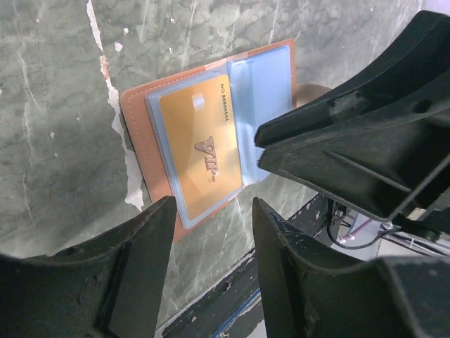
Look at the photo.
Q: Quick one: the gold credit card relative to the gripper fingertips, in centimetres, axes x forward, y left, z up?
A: 1.8, 1.7, 5.4
